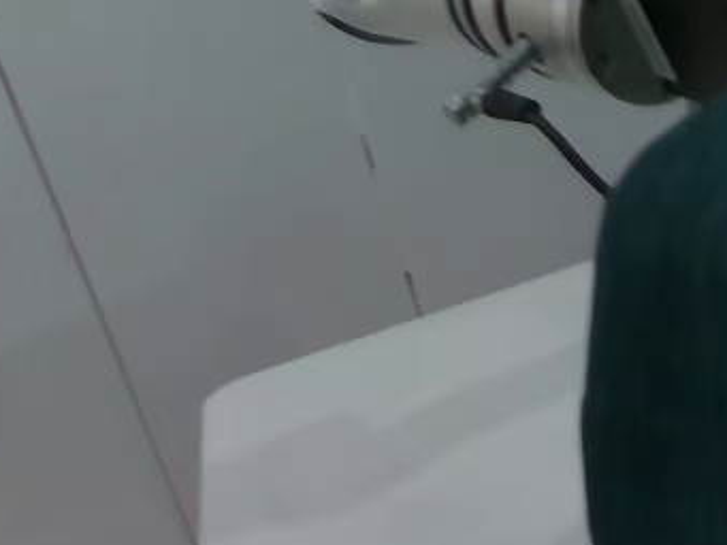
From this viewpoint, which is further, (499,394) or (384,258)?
(384,258)

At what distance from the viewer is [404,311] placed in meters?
1.66

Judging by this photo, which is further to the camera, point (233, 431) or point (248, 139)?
point (248, 139)

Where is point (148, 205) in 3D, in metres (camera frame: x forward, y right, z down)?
(1.621, -0.269, -0.084)

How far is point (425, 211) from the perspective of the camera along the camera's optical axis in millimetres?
1597

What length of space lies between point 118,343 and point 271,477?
1.10m

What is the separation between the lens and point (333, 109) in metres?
1.55

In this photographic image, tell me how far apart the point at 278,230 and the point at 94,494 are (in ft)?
1.61

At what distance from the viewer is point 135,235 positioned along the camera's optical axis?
1.64 metres

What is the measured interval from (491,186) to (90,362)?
0.58 meters

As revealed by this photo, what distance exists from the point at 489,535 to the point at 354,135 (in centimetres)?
108.2

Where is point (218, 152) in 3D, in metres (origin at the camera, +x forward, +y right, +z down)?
(1.587, -0.177, -0.147)

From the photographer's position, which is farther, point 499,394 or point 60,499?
point 60,499

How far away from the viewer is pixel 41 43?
5.068 ft

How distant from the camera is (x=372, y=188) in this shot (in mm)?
1593

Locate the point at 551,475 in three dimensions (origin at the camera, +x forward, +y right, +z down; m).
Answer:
(0.555, 0.081, 0.088)

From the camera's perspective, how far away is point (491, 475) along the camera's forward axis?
1.873 ft

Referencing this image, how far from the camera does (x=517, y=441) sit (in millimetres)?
597

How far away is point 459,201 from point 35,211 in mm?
532

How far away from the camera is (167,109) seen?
1569mm

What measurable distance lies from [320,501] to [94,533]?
1319mm
